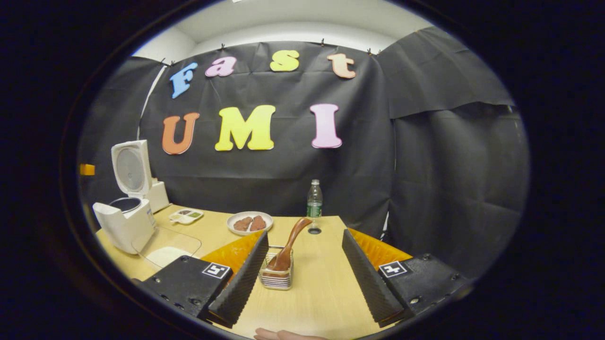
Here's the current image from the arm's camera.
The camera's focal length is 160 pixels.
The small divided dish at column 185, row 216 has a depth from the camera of 22 inches.
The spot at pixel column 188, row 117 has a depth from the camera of 27 inches.
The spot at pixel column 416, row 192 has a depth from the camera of 26 inches.
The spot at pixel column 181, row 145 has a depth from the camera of 27 inches.
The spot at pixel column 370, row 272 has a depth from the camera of 3 inches.
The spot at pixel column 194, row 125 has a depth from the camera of 28 inches.
